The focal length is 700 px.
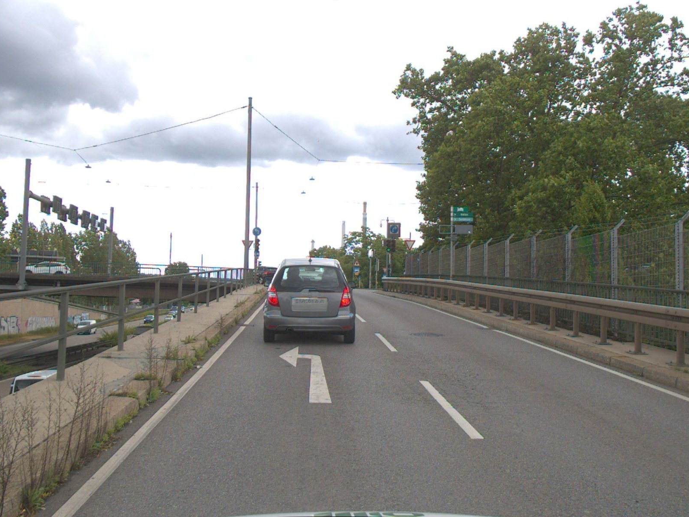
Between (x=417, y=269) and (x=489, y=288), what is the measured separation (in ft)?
58.3

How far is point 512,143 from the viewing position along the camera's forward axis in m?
31.7

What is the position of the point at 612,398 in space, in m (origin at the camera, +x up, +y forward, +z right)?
(-1.55, 8.19, 3.13)

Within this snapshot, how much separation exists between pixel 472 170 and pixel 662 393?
2448cm

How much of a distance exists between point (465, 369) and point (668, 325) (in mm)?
3109

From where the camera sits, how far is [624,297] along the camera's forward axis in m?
13.7

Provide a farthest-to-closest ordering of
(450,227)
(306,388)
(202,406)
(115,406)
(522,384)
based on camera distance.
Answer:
(450,227), (522,384), (306,388), (202,406), (115,406)

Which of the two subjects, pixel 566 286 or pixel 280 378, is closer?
pixel 280 378

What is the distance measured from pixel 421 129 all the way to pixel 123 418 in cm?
3542

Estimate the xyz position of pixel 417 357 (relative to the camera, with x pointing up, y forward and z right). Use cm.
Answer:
(-154, 1141, 119)

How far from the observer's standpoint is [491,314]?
19.5 metres

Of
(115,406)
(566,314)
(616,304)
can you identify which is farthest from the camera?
(566,314)

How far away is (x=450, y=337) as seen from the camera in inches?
575

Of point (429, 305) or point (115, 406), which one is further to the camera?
point (429, 305)

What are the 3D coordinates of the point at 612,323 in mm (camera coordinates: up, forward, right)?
(-1248, 14147, 5418)

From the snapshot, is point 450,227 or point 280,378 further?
point 450,227

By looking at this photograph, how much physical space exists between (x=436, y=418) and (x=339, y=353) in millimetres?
4688

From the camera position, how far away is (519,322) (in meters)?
17.2

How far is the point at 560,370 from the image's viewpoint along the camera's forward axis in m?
10.2

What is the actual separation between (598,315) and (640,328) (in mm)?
3398

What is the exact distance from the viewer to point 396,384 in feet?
29.1

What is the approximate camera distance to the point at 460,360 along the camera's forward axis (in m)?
11.2

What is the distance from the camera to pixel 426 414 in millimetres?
7226
